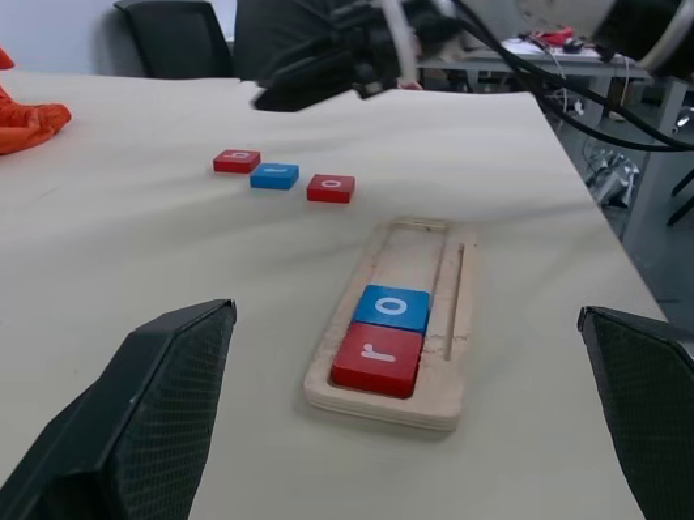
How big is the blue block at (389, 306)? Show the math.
Actual size ≈ 2.9 cm
Endpoints: (360, 301), (428, 313)
Apparent size = √((428 - 360)² + (313 - 301)²) = 69 px
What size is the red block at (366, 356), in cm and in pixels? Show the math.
Actual size ≈ 2.9 cm
Endpoints: (339, 351), (417, 367)
Apparent size = √((417 - 339)² + (367 - 351)²) = 80 px
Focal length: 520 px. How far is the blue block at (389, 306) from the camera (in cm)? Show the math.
Depth = focal length · actual size / apparent size = 520 · 2.9 / 69 = 21.9 cm
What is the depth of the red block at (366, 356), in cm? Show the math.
Depth = focal length · actual size / apparent size = 520 · 2.9 / 80 = 18.9 cm
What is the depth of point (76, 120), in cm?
51.1
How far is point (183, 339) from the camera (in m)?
0.076
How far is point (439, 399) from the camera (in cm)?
17.8
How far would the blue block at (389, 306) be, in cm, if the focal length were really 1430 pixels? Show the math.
Depth = focal length · actual size / apparent size = 1430 · 2.9 / 69 = 60.1 cm
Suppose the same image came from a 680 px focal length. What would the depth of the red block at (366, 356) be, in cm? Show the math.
Depth = focal length · actual size / apparent size = 680 · 2.9 / 80 = 24.6 cm
